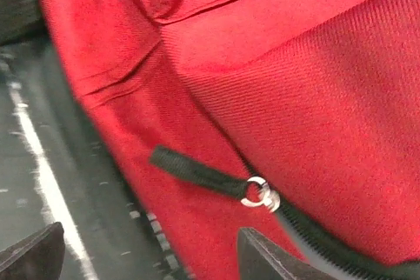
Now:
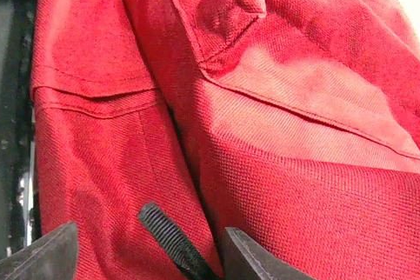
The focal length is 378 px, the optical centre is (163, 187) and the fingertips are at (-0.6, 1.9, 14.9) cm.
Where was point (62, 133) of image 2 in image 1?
[108, 122]
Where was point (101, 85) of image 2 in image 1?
[122, 65]
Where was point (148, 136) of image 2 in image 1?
[167, 85]
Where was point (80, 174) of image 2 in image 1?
[134, 143]
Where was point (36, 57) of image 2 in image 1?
[68, 77]
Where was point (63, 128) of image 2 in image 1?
[108, 117]
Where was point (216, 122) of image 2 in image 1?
[184, 59]
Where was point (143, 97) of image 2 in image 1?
[156, 54]
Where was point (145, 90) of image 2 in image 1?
[154, 46]
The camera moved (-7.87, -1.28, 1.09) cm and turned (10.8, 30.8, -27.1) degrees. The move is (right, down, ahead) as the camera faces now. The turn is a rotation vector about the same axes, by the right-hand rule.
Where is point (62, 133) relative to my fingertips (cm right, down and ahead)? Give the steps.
In image 1: (108, 122)
Lens distortion: small
With the camera's turn undone = (108, 122) rotated by (-10.8, -30.8, 27.1) degrees = (-99, 110)
Shift in x = -99 - 62 = -161 px
Pixels from centre = -99 - 163 = -262 px
Depth = (focal length * move right - pixels from centre * move ahead) / shift = (378 * (-7.87) - (-262) * 1.09) / (-161) = (-2974.86 - (-285.58)) / (-161) = -2689.28 / (-161) = 16.7 cm
Right of the camera = (x - centre x) * depth / focal length = (62 - 163) * 16.7 / 378 = -4.5 cm
Down from the camera = (y - centre y) * depth / focal length = (133 - 187) * 16.7 / 378 = -2.4 cm
From the fingertips = (right, down, depth) - fingertips = (-4.5, -2.4, 16.7) - (-0.6, 1.9, 14.9) = (-3.9, -4.3, 1.8) cm
Between the fingers? no
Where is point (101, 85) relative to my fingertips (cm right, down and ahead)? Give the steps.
In image 1: (122, 65)
Lens distortion: small
With the camera's turn undone = (122, 65) rotated by (-10.8, -30.8, 27.1) degrees = (-45, 66)
Shift in x = -45 - 101 = -146 px
Pixels from centre = -45 - 163 = -208 px
Depth = (focal length * move right - pixels from centre * move ahead) / shift = (378 * (-7.87) - (-208) * 1.09) / (-146) = (-2974.86 - (-226.72)) / (-146) = -2748.14 / (-146) = 18.8 cm
Right of the camera = (x - centre x) * depth / focal length = (101 - 163) * 18.8 / 378 = -3.1 cm
Down from the camera = (y - centre y) * depth / focal length = (85 - 187) * 18.8 / 378 = -5.1 cm
From the fingertips = (right, down, depth) - fingertips = (-3.1, -5.1, 18.8) - (-0.6, 1.9, 14.9) = (-2.5, -7.0, 3.9) cm
Between the fingers? no
